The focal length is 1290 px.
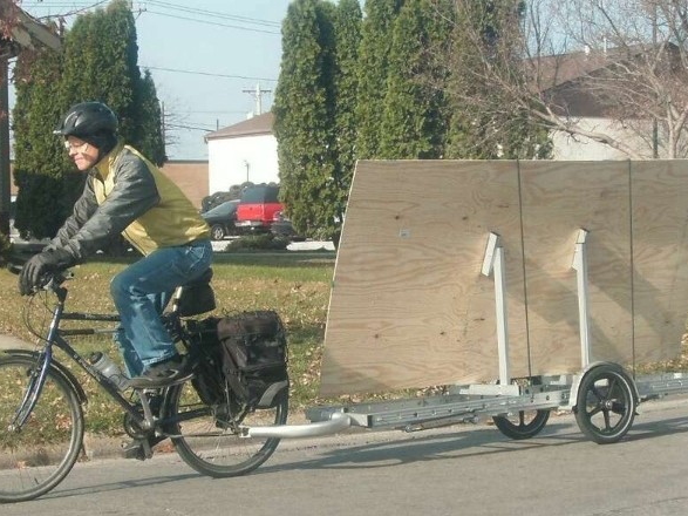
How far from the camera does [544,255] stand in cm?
825

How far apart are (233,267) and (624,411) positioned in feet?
40.7

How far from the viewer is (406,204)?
7.49 meters

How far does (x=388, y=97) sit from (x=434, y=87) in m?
1.69

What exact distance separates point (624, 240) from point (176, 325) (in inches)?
125

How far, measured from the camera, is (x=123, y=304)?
22.5 ft

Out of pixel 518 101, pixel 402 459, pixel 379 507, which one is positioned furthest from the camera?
pixel 518 101

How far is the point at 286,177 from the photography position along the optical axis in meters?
27.0

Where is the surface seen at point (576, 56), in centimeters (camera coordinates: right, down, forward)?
(403, -349, 2239)

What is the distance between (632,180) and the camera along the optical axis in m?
8.44

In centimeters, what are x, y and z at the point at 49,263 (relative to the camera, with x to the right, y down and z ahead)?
(-150, 3, 655)

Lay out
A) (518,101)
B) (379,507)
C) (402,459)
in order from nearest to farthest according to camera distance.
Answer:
(379,507) → (402,459) → (518,101)

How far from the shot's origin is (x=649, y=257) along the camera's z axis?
8686 mm

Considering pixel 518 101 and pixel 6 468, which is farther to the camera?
pixel 518 101

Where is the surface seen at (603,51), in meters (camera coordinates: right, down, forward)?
(4.23, -3.38, 21.04)

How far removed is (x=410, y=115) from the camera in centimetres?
2416

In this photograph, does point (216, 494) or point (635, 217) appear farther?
point (635, 217)

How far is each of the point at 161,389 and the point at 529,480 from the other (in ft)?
7.08

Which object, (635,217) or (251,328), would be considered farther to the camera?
(635,217)

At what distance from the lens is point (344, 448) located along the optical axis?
28.3ft

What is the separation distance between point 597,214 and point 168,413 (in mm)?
3105

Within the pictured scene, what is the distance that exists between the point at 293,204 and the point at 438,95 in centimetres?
441

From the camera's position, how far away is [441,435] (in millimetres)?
9088
